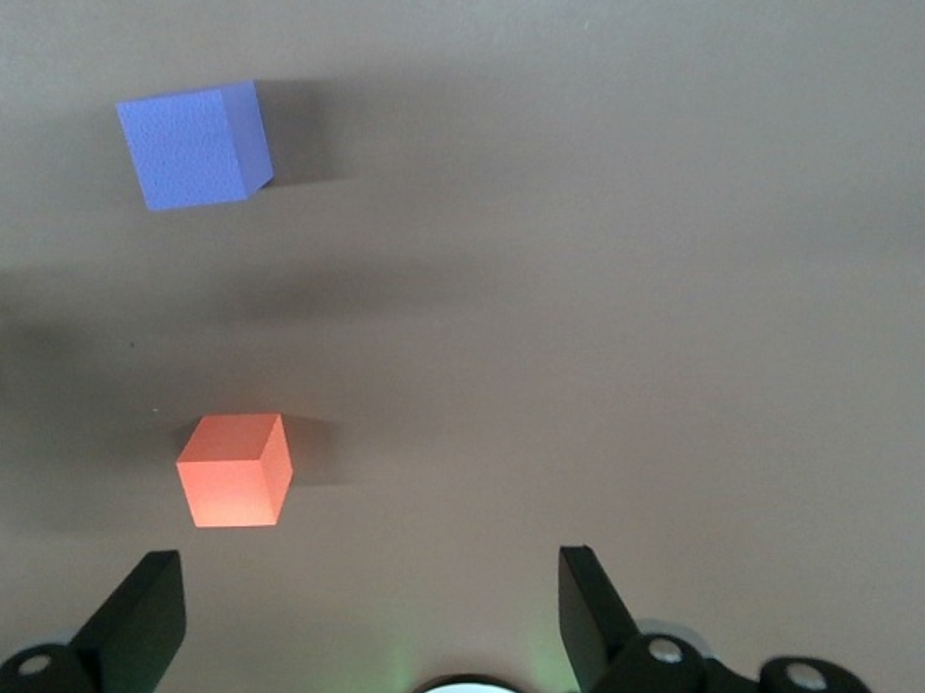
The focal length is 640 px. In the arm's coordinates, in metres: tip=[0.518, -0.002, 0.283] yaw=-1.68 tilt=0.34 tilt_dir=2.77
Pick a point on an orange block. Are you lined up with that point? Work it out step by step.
Orange block: at (235, 466)
Spot straight below the gripper: (431, 231)
Gap right in the image ≈ -0.134 m
Gap up in the image ≈ -0.154 m
Image right, in the arm's axes = (cos(yaw), sin(yaw)) = (cos(-1.68), sin(-1.68)) = (-0.109, -0.994)
Image up, in the arm's axes = (-sin(yaw), cos(yaw)) = (0.994, -0.109)
Move = gap right * image right + gap up * image up = -0.134 * (-0.109, -0.994) + (-0.154) * (0.994, -0.109) = (-0.138, 0.150) m
Target = tip + move = (0.518, -0.002) + (-0.138, 0.150) = (0.380, 0.148) m
Length of the move = sqrt((-0.138)^2 + 0.150^2) = 0.204 m
Lined up (within 0.02 m)? 0.204 >= 0.02, so no
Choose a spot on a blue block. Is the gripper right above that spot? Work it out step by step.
Blue block: at (195, 142)
Spot straight below the gripper: (431, 231)
Gap right in the image ≈ -0.126 m
Gap up in the image ≈ 0.068 m
Image right, in the arm's axes = (cos(yaw), sin(yaw)) = (cos(-1.68), sin(-1.68)) = (-0.109, -0.994)
Image up, in the arm's axes = (-sin(yaw), cos(yaw)) = (0.994, -0.109)
Move = gap right * image right + gap up * image up = -0.126 * (-0.109, -0.994) + 0.068 * (0.994, -0.109) = (0.081, 0.118) m
Target = tip + move = (0.518, -0.002) + (0.081, 0.118) = (0.599, 0.116) m
Length of the move = sqrt(0.081^2 + 0.118^2) = 0.143 m
Lined up (within 0.02 m)? 0.143 >= 0.02, so no
